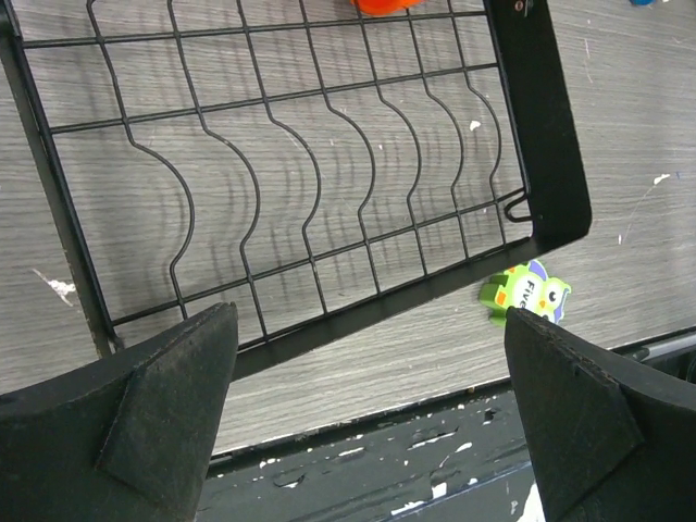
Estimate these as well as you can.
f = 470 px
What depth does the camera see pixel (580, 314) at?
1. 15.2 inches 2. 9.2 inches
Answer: 1
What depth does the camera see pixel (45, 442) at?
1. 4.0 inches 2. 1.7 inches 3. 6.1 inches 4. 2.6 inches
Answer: 4
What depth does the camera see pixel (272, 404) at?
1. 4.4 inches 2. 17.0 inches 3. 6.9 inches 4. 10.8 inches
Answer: 4
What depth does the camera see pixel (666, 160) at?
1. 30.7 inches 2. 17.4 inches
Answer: 2
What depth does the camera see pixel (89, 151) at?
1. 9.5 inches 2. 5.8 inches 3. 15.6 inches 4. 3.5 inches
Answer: 1
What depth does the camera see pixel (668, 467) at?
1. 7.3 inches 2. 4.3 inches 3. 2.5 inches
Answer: 3
